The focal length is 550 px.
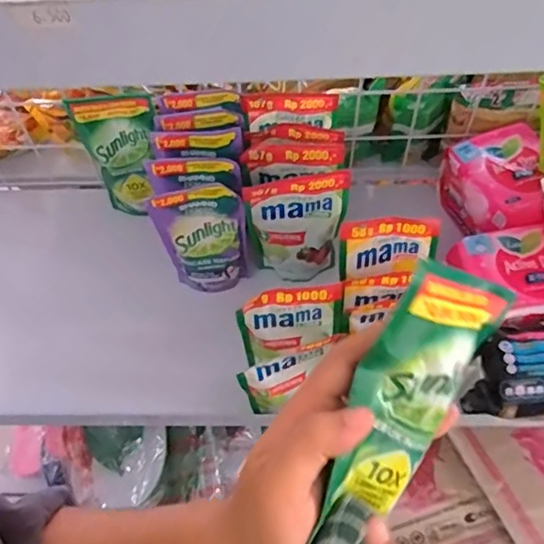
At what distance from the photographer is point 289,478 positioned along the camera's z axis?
24.4 cm

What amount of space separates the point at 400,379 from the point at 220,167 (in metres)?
0.306

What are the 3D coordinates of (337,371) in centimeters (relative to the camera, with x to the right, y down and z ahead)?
(3.2, 4.9, 27.1)

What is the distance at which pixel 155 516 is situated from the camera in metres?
0.312

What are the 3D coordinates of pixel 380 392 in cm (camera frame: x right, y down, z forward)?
(5.2, 5.8, 26.3)

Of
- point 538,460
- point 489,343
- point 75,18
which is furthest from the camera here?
point 538,460

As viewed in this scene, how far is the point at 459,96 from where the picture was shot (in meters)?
0.600

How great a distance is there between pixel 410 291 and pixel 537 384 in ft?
0.810

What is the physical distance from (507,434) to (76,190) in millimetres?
667

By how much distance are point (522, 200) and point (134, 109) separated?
0.391 metres

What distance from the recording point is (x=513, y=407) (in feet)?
1.400

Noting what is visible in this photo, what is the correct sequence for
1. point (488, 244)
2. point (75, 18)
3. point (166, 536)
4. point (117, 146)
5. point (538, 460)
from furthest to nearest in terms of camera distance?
point (538, 460) → point (117, 146) → point (488, 244) → point (166, 536) → point (75, 18)

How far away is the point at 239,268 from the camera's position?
0.573 metres

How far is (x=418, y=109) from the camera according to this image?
593 mm

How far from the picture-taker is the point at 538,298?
47.4 centimetres

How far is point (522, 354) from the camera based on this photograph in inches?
17.11

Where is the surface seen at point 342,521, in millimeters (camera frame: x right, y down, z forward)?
(33, 116, 254)

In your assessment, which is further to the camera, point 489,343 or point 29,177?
point 29,177

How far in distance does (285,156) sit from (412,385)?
30.8cm

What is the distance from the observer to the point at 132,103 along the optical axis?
0.532m

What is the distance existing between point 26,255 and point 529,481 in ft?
2.353

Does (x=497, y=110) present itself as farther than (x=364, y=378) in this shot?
Yes

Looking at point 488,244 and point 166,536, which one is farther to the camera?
point 488,244
